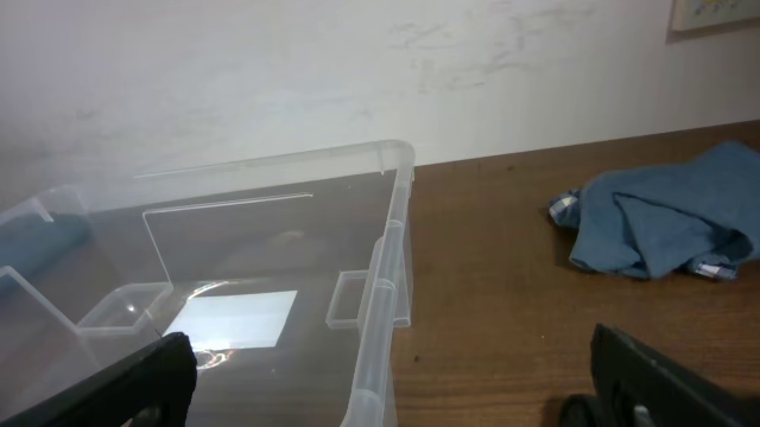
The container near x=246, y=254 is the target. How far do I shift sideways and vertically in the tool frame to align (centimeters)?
14.4 centimeters to the left, 14.5 centimeters down.

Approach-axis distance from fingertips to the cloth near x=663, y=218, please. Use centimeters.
Approximately 22.6 centimeters.

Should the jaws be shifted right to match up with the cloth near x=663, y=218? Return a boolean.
True

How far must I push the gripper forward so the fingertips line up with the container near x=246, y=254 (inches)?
Approximately 11.4 inches.

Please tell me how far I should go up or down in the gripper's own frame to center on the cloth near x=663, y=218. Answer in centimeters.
7.0 centimeters down.

